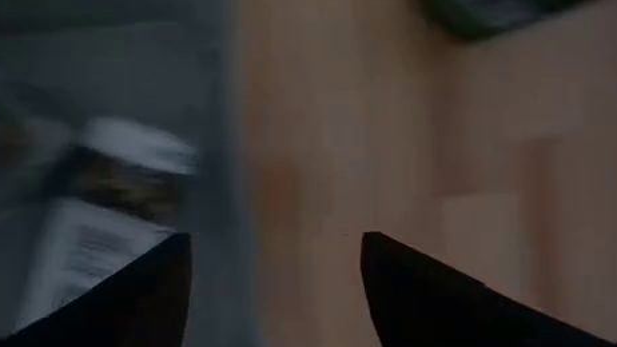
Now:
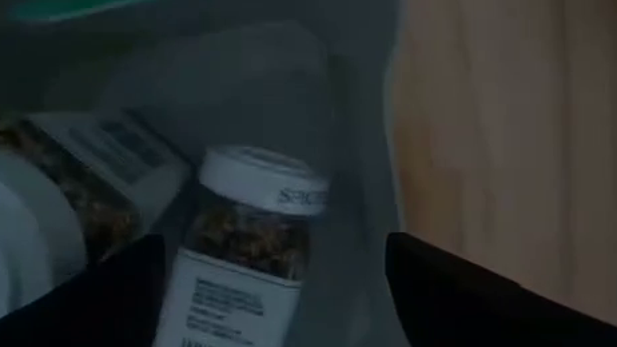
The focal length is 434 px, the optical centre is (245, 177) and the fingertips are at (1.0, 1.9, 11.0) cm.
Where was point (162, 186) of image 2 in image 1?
[50, 134]
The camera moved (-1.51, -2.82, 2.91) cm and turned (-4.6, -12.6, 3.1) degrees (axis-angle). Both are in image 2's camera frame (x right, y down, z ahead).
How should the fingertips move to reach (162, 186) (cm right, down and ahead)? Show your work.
Match in image 1: (50, 134)
Lens distortion: small
Corrected for the turn = (50, 134) rotated by (4.6, 12.6, -3.1) degrees = (152, 110)
Parallax in y = 110 - 186 = -76 px
Pixels from centre = 110 - 177 = -67 px
Depth = (focal length * move down - pixels from centre * move ahead) / parallax = (434 * (-2.82) - (-67) * 2.91) / (-76) = (-1223.88 - (-194.97)) / (-76) = -1028.91 / (-76) = 13.5 cm
Right of the camera = (x - centre x) * depth / focal length = (162 - 245) * 13.5 / 434 = -2.6 cm
Down from the camera = (y - centre y) * depth / focal length = (186 - 177) * 13.5 / 434 = 0.3 cm
From the fingertips = (right, down, depth) - fingertips = (-2.6, 0.3, 13.5) - (1.0, 1.9, 11.0) = (-3.6, -1.6, 2.5) cm
If I closed now, would that point be between the fingertips? no
